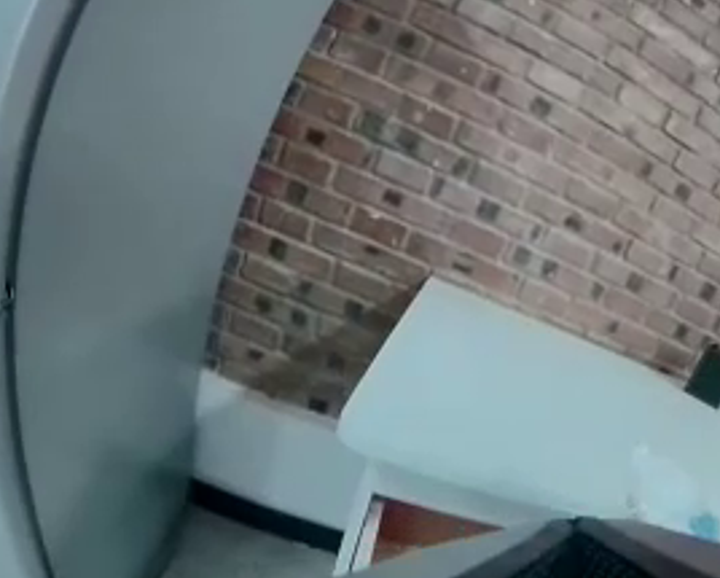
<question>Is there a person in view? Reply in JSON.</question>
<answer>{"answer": "no"}</answer>
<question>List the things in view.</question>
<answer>Brick-patterned wall, pale tabletop, grey panel, floor, dark objects</answer>
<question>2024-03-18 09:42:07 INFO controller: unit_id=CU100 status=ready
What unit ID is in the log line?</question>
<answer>The unit ID is CU100.</answer>
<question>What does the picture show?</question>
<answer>A tilted view of a pale tabletop against a brick-patterned wall, with a large smooth grey surface on the left and part of a dark object at the bottom edge.</answer>
<question>Okay, the point at (713, 436) versus the desk @ (509, 412): which one's closer to the camera? Tell me briefly.</question>
<answer>The desk @ (509, 412), I think.</answer>
